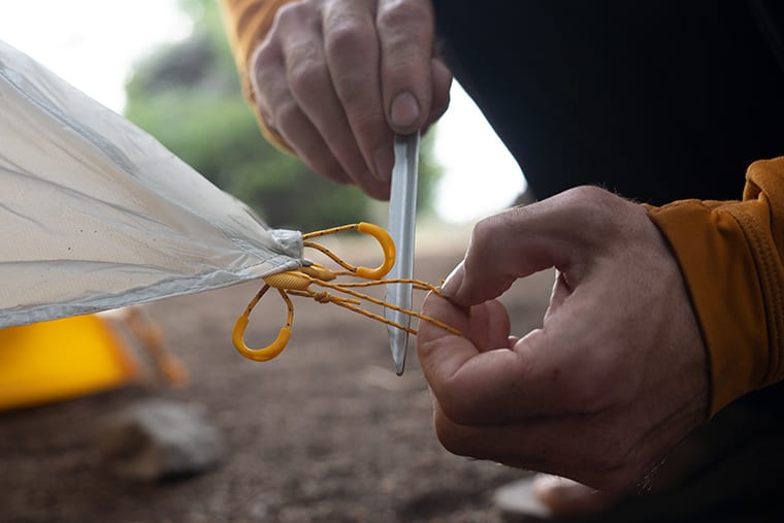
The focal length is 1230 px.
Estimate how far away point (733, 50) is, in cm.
65.8
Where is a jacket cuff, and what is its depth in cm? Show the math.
Pixel: (720, 293)
Edge pixels: (693, 200), (747, 392)
Apparent span = sqrt((747 - 693)^2 + (392 - 200)^2) = 199 px
Real span: about 7.4 cm
Distance = focal length * real span / apparent span = 1230 * 7.4 / 199 = 45.7 cm
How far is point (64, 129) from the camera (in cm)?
49.3
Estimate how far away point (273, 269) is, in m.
0.487
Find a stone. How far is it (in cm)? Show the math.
Pixel: (159, 442)
Edge pixels: (97, 442), (222, 440)
Apparent span = sqrt((222 - 97)^2 + (442 - 440)^2) = 125 px
Real span: about 9.8 cm
Distance = focal length * real span / apparent span = 1230 * 9.8 / 125 = 96.4 cm
